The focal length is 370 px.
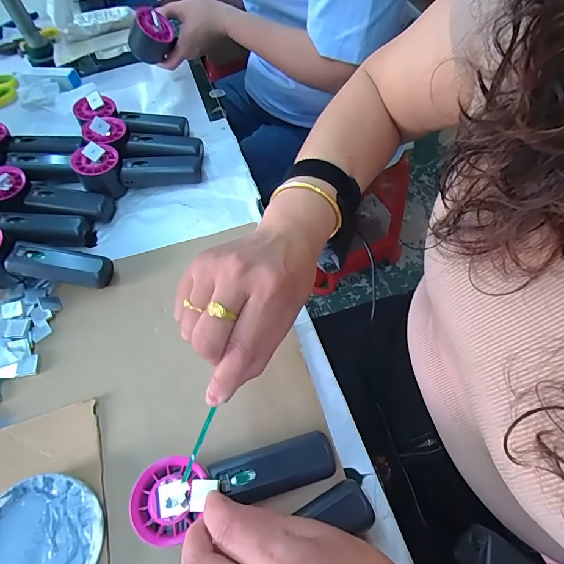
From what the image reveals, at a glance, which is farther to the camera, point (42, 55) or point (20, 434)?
point (42, 55)

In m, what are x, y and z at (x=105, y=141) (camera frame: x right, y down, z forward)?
(-0.236, -0.187, 0.493)

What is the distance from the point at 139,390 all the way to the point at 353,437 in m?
0.213

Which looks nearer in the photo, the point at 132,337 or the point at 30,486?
the point at 30,486

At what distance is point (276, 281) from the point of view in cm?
22.5

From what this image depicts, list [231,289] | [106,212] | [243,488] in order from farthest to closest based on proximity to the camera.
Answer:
1. [106,212]
2. [243,488]
3. [231,289]

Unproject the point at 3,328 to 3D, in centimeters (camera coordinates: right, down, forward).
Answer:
(-30.2, 5.1, 39.9)

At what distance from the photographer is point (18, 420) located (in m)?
0.358

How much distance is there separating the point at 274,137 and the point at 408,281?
703 millimetres

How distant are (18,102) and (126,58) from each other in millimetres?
204

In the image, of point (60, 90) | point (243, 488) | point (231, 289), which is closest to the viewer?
point (231, 289)

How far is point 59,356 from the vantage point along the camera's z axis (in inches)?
15.43

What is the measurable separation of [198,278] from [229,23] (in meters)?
0.511

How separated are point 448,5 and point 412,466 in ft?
1.326

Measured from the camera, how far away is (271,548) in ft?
0.663

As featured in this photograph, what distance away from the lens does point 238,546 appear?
207mm

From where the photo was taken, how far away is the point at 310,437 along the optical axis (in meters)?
0.314

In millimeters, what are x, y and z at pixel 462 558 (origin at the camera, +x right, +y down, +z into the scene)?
(121, 184, 246)

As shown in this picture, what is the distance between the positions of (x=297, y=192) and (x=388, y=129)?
0.120 m

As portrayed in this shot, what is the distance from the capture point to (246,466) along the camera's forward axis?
298mm

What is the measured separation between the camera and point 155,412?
14.39 inches

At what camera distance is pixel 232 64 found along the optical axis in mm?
1105
